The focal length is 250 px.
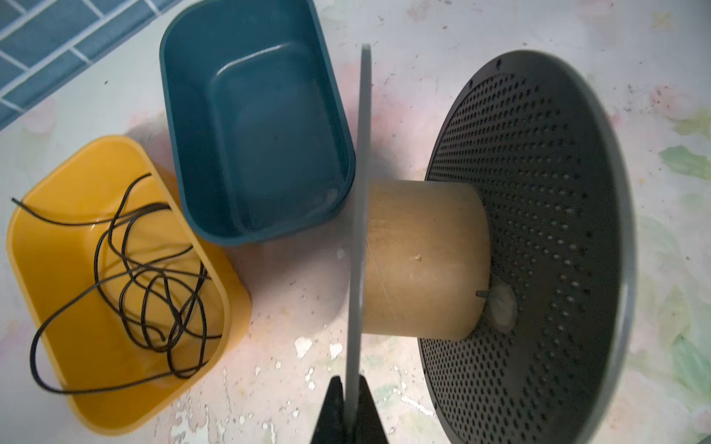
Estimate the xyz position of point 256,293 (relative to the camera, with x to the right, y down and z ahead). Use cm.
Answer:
(-9.9, 5.3, 27.8)

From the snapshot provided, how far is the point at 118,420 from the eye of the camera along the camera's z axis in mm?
214

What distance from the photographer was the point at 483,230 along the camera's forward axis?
0.376 ft

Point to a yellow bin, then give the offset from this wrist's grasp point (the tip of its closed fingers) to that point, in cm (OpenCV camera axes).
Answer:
(77,384), offset (-23.5, 6.4, 12.4)

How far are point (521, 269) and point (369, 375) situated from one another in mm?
201

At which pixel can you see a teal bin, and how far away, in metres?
[265,146], 0.298 metres

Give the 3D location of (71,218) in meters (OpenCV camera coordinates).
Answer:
(-0.307, -0.027, 0.279)

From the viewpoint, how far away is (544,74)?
0.290 feet

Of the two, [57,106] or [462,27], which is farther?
[57,106]

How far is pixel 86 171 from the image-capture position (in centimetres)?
26.3

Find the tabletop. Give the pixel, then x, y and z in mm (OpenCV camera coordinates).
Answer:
(423, 57), at (92, -204, 294)

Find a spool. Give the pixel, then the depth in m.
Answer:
(423, 261), 0.114 m

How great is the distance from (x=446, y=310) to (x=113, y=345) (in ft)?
1.086

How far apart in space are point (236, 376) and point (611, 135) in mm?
321

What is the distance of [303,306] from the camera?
0.887 ft

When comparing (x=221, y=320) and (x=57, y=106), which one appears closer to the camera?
(x=221, y=320)

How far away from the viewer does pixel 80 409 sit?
8.18 inches

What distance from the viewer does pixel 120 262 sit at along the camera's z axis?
29.8 cm

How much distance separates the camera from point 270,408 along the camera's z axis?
261 mm

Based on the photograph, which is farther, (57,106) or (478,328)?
(57,106)

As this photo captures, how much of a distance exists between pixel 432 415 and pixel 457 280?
19.3 centimetres
